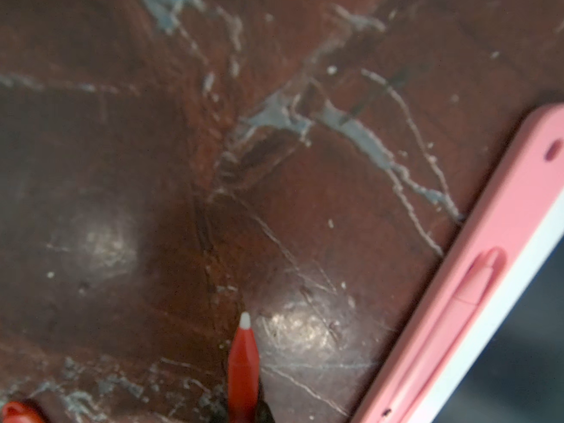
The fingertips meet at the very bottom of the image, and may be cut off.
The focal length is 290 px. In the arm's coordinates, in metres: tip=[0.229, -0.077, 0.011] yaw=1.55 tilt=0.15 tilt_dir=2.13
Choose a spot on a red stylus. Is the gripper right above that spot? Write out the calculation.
Red stylus: at (242, 377)
Where the gripper would land: (240, 413)
Gap right in the image ~ 0.000 m
Gap up in the image ~ 0.018 m
Image right, in the arm's axes = (cos(yaw), sin(yaw)) = (cos(1.55), sin(1.55)) = (0.021, 1.000)
Image up, in the arm's axes = (-sin(yaw), cos(yaw)) = (-1.000, 0.021)
Move = gap right * image right + gap up * image up = 0.000 * (0.021, 1.000) + 0.018 * (-1.000, 0.021) = (-0.018, 0.000) m
Goal = tip + move = (0.229, -0.077) + (-0.018, 0.000) = (0.211, -0.077) m
Length of the move = sqrt((-0.018)**2 + 0.000**2) = 0.018 m
Lined up (within 0.02 m)? 0.018 < 0.02, so yes
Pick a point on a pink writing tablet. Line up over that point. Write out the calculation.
Pink writing tablet: at (426, 350)
Where the gripper would land: (240, 413)
Gap right in the image ~ 0.056 m
Gap up in the image ~ 0.024 m
Image right, in the arm's axes = (cos(yaw), sin(yaw)) = (cos(1.55), sin(1.55)) = (0.021, 1.000)
Image up, in the arm's axes = (-sin(yaw), cos(yaw)) = (-1.000, 0.021)
Move = gap right * image right + gap up * image up = 0.056 * (0.021, 1.000) + 0.024 * (-1.000, 0.021) = (-0.023, 0.057) m
Goal = tip + move = (0.229, -0.077) + (-0.023, 0.057) = (0.206, -0.020) m
Length of the move = sqrt((-0.023)**2 + 0.057**2) = 0.061 m
Lined up before the move (within 0.02 m)? 0.061 >= 0.02, so no
